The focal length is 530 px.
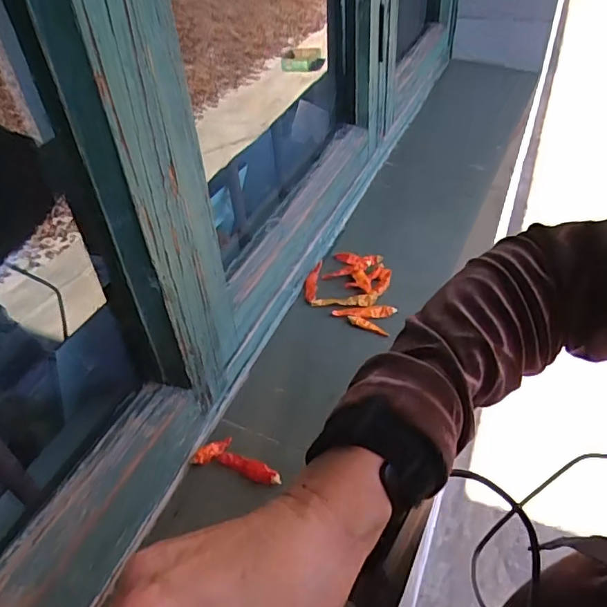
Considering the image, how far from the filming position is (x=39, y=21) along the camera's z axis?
22.9cm

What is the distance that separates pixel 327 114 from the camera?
0.675 metres

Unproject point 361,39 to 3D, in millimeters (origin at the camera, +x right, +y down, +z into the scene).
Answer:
(71, -325, 648)

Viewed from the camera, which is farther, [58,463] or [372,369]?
[58,463]

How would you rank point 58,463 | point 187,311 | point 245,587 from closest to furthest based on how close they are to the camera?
point 245,587 < point 187,311 < point 58,463

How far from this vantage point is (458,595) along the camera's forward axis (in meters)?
1.203

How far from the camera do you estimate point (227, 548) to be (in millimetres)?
198

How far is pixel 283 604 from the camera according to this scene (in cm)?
18.6

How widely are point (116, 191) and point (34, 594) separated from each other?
0.224 meters

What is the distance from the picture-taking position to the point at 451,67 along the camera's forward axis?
1417mm

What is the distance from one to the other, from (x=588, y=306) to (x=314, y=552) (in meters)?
0.185

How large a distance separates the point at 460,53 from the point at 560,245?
138.7cm

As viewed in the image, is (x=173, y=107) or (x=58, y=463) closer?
(x=173, y=107)

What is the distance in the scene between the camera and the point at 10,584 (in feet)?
0.944

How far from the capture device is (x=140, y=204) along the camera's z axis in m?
0.294

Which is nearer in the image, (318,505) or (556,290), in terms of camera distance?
(318,505)

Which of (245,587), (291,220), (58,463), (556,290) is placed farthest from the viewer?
(291,220)

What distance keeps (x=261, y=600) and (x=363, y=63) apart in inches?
25.20

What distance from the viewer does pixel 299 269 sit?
575 millimetres

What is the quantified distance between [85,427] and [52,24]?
31.1 cm

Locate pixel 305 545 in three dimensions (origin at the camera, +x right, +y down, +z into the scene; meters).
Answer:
(0.001, 0.091, 0.198)

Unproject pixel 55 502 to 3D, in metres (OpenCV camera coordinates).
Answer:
(-0.150, 0.120, 0.318)

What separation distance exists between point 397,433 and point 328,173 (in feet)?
1.440
